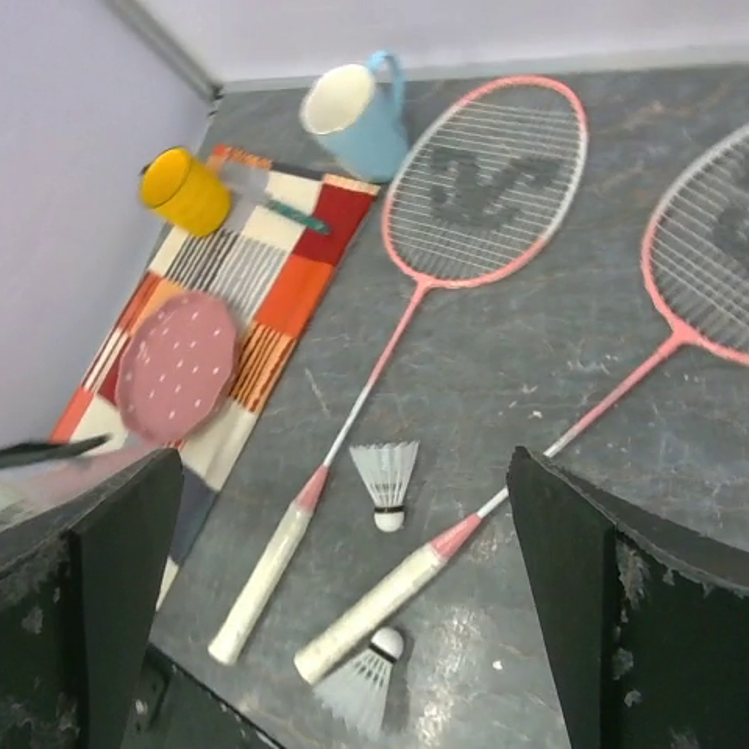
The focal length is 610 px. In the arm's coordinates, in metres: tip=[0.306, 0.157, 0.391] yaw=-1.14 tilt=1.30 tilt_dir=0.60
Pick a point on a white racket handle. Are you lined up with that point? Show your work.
White racket handle: pixel (423, 565)
Spot straight below the gripper: (601, 568)
Offset right in the image ~ -0.137 m
Offset up in the image ~ 0.007 m
Image right, in the arm's axes = (cos(yaw), sin(yaw)) = (cos(-1.14), sin(-1.14)) = (0.418, -0.909)
Image up, in the arm's axes = (-sin(yaw), cos(yaw)) = (0.909, 0.418)
Move = offset right * image right + offset up * image up = -0.137 * (0.418, -0.909) + 0.007 * (0.909, 0.418) = (-0.051, 0.127) m
New position = tip + move = (0.306, 0.157) + (-0.051, 0.127) = (0.255, 0.284) m
Length of the move = sqrt((-0.051)**2 + 0.127**2) = 0.137 m
Lined up (within 0.02 m)? 0.137 >= 0.02, so no
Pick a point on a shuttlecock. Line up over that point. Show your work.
Shuttlecock: pixel (384, 467)
Spot straight below the gripper: (601, 568)
Offset right in the image ~ -0.159 m
Offset up in the image ~ 0.087 m
Image right, in the arm's axes = (cos(yaw), sin(yaw)) = (cos(-1.14), sin(-1.14)) = (0.418, -0.909)
Image up, in the arm's axes = (-sin(yaw), cos(yaw)) = (0.909, 0.418)
Move = offset right * image right + offset up * image up = -0.159 * (0.418, -0.909) + 0.087 * (0.909, 0.418) = (0.013, 0.181) m
New position = tip + move = (0.306, 0.157) + (0.013, 0.181) = (0.319, 0.338) m
Length of the move = sqrt(0.013**2 + 0.181**2) = 0.181 m
Lined up already (within 0.02 m)? 0.181 >= 0.02, so no
